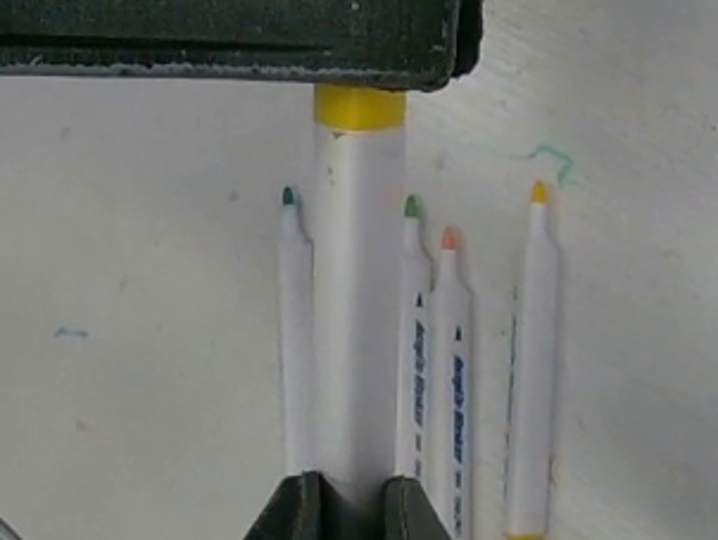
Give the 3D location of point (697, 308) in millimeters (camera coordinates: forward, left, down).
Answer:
(266, -97, 11)

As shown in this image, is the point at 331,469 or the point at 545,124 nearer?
the point at 331,469

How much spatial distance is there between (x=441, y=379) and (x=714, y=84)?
0.387ft

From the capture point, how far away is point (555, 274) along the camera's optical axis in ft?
0.93

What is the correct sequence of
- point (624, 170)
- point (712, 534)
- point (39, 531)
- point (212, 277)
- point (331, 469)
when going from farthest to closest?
1. point (39, 531)
2. point (212, 277)
3. point (624, 170)
4. point (712, 534)
5. point (331, 469)

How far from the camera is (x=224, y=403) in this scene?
0.33m

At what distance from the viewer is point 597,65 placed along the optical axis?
28.6 cm

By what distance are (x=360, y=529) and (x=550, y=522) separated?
155mm

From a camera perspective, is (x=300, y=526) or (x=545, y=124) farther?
(x=545, y=124)

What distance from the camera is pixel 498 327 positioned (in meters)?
0.29

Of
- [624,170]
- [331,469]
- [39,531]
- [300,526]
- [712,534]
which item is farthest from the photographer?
[39,531]

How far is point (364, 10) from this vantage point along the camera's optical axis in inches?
4.46

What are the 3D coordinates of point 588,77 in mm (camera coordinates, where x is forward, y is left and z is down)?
(287, -69, -58)

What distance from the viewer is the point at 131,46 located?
11.5 cm

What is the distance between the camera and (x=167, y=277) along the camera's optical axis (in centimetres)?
34.7

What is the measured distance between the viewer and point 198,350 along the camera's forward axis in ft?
1.11

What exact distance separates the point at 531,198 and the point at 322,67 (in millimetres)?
183

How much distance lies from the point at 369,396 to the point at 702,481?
161 mm

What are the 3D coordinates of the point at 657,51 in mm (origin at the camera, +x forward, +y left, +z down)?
(279, -88, -64)

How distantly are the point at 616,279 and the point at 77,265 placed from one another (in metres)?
0.21

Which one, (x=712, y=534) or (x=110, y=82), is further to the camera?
(x=110, y=82)

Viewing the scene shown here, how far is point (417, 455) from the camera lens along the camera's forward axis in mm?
294
